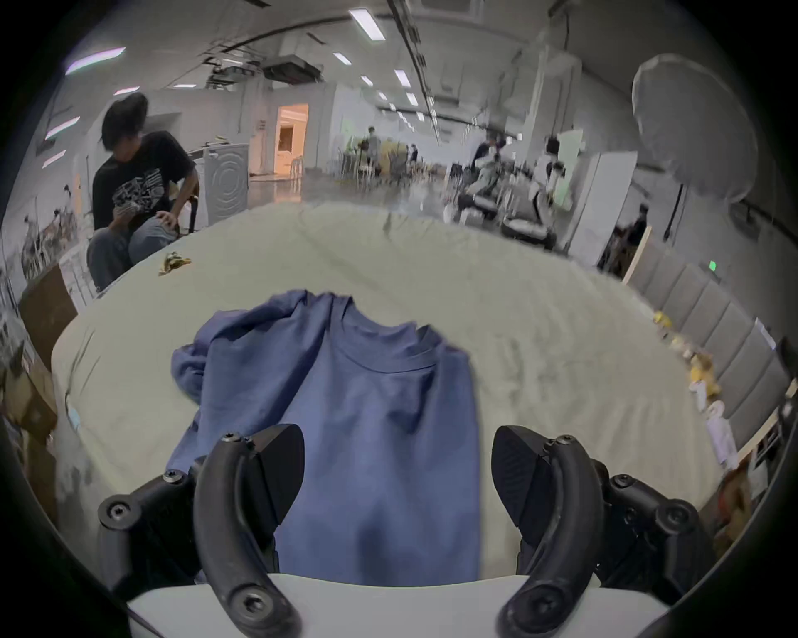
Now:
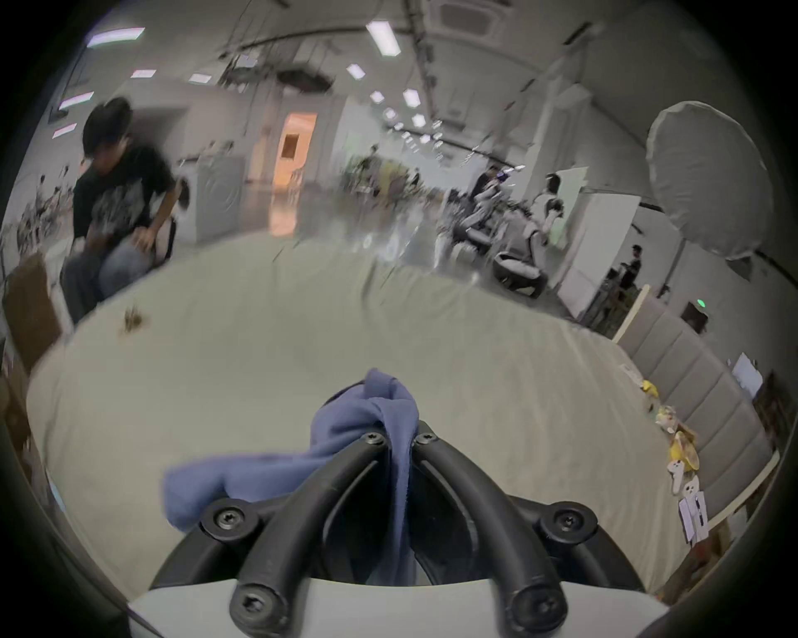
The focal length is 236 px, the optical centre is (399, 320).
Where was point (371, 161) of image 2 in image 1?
[370, 142]
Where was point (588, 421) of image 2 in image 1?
[606, 330]
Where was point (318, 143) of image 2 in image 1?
[314, 131]
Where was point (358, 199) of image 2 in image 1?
[361, 178]
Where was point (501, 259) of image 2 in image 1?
[509, 221]
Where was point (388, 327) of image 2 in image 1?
[411, 251]
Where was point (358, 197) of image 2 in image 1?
[361, 177]
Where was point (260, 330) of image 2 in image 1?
[297, 255]
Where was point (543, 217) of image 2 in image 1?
[545, 178]
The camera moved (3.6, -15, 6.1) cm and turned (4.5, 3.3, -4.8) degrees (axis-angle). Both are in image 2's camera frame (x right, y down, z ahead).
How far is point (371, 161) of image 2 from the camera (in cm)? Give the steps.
Same point in image 1: (370, 142)
Lens distortion: too large to triangulate
Estimated depth ≈ 498.1 cm
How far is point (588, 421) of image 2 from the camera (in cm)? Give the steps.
Same point in image 1: (606, 330)
Lens distortion: too large to triangulate
Estimated depth ≈ 44.2 cm
